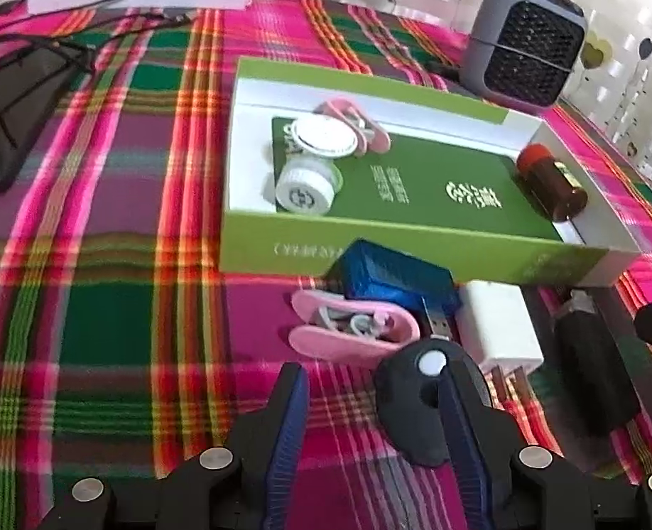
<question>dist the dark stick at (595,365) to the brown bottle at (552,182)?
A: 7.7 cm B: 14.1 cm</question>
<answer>B</answer>
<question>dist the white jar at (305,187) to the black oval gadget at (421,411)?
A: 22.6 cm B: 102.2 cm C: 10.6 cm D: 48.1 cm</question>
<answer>C</answer>
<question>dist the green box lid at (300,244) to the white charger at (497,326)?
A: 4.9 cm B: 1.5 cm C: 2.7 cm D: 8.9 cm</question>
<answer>D</answer>
